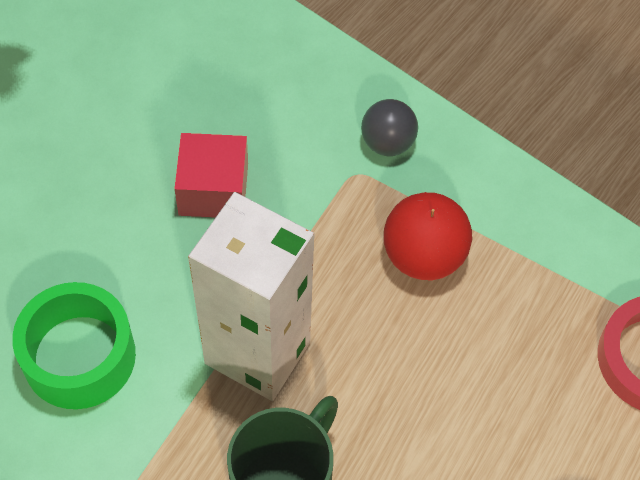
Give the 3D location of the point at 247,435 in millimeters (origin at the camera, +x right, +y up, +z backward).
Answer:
(-57, -153, -950)

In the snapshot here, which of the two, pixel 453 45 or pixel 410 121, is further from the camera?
pixel 453 45

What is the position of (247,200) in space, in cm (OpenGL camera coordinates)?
(-5.4, 2.9, -90.6)

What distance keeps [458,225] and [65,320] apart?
1.172 ft

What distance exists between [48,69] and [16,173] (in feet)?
0.404

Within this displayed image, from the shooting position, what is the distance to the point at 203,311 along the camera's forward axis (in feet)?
3.142

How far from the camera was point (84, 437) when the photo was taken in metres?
1.027

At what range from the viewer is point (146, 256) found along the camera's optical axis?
43.76 inches

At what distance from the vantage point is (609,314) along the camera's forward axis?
109.3 centimetres

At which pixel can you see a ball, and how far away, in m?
(389,127), 1.126 m

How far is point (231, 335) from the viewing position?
968 mm

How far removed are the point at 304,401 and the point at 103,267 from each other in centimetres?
22.4

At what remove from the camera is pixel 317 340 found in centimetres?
107.4

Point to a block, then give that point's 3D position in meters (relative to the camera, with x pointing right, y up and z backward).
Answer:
(209, 172), at (-0.100, 0.061, -1.100)

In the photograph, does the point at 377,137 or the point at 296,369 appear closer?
the point at 296,369

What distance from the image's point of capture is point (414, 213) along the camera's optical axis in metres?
1.056

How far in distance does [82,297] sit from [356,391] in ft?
0.820

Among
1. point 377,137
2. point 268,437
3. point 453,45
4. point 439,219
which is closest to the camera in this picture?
point 268,437

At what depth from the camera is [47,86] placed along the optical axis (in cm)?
119.9
